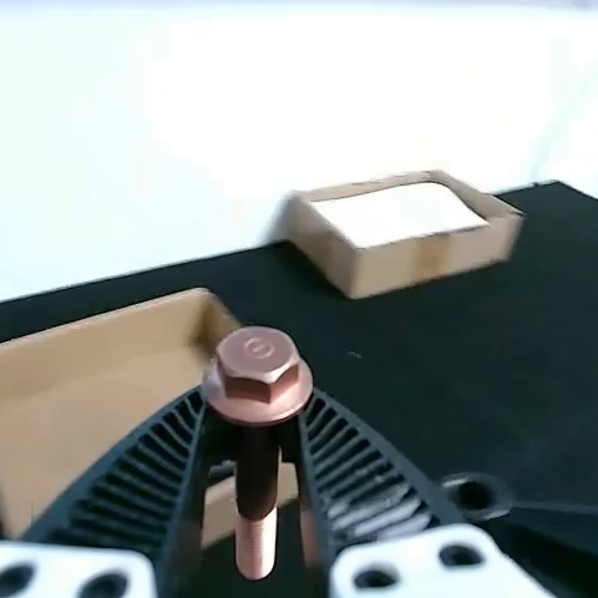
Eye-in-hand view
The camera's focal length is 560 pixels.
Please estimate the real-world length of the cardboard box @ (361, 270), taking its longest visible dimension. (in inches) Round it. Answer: 8 inches
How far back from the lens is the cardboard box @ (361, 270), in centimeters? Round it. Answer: 45 centimeters
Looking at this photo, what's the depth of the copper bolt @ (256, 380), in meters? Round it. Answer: 0.10 meters
